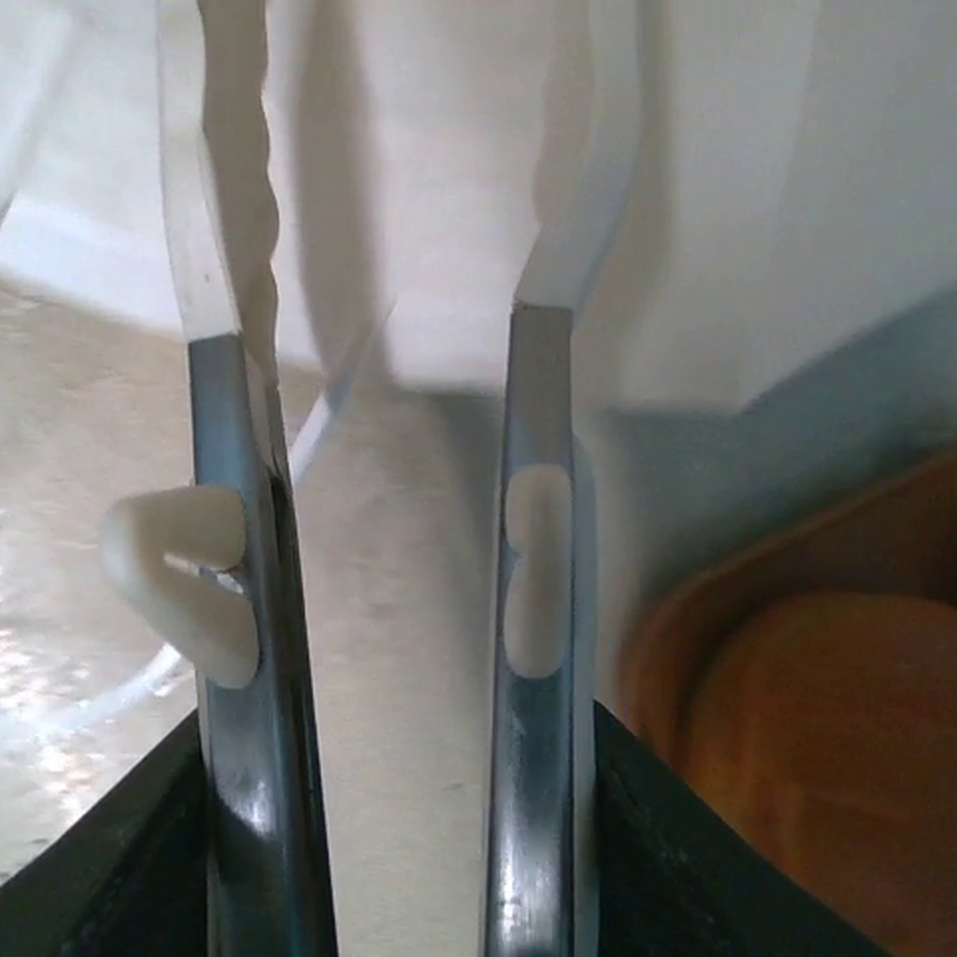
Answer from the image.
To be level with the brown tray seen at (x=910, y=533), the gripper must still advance 111 millimetres.
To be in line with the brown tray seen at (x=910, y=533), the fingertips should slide 139 millimetres to the right.
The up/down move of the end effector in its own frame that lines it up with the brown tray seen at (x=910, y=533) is 38 millimetres down.
